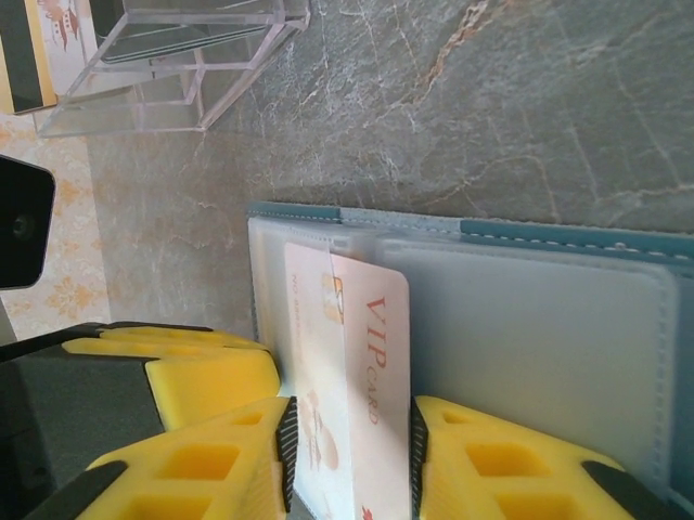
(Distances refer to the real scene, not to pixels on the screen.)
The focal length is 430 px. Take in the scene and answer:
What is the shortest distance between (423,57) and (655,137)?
5.0 centimetres

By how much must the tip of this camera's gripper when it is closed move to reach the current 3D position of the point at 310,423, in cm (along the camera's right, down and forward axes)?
(-1.2, 1.4, 3.1)

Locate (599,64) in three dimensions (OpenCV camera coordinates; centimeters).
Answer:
(3.9, -3.0, 6.6)

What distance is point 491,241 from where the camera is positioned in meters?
0.084

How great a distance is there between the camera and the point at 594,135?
68 millimetres

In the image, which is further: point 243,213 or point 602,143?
point 243,213

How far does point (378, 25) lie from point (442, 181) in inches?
1.68

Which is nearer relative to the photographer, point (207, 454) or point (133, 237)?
point (207, 454)

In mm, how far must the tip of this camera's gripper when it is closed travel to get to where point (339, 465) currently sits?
28

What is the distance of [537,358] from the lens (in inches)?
2.89

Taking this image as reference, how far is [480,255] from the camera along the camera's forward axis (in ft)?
0.262

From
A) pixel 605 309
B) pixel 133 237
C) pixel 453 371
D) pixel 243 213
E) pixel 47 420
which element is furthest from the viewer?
pixel 133 237

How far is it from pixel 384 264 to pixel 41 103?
0.518ft

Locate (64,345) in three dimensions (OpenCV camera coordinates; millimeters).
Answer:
(-86, 27, 126)

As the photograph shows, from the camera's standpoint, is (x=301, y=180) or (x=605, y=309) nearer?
(x=605, y=309)

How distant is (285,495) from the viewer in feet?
0.263

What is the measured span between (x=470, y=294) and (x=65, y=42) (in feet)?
0.526

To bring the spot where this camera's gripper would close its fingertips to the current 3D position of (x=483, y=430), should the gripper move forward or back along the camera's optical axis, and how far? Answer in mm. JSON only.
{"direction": "back", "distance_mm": 21}

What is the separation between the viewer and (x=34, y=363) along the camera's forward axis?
0.367 ft

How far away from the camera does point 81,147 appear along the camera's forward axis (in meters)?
0.543

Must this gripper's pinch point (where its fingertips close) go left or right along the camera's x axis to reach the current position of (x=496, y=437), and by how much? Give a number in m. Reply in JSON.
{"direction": "right", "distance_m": 0.024}

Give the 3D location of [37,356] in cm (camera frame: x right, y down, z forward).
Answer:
(-8.5, 2.7, 11.3)

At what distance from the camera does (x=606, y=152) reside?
0.067 m

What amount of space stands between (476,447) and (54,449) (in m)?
0.112

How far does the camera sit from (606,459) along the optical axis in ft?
0.207

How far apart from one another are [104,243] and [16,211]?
1.240ft

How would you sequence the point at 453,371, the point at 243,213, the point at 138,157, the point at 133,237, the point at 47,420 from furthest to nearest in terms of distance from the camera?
the point at 133,237 > the point at 138,157 > the point at 243,213 > the point at 47,420 > the point at 453,371
